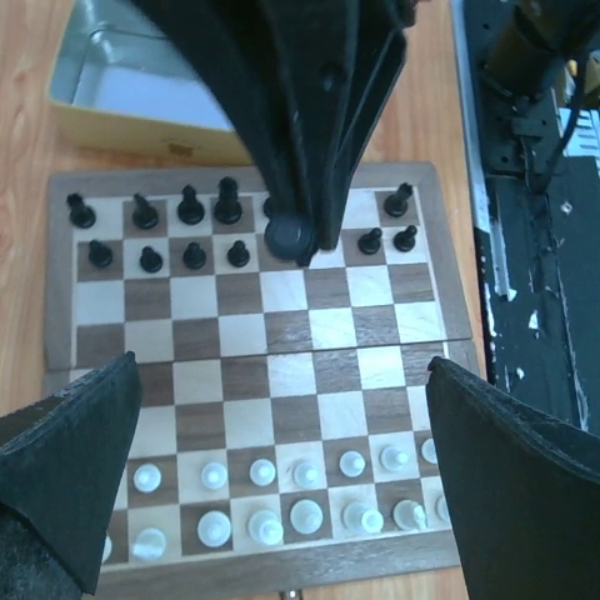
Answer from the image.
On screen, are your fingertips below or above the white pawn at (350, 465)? In the image, the fingertips are above the white pawn at (350, 465).
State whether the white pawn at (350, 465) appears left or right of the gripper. Right.
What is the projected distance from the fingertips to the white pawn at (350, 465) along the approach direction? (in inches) 2.2 in forward.
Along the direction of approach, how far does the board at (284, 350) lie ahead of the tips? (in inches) About 4.9 in, forward only.
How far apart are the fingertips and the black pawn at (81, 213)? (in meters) About 0.267 m from the black pawn at (81, 213).
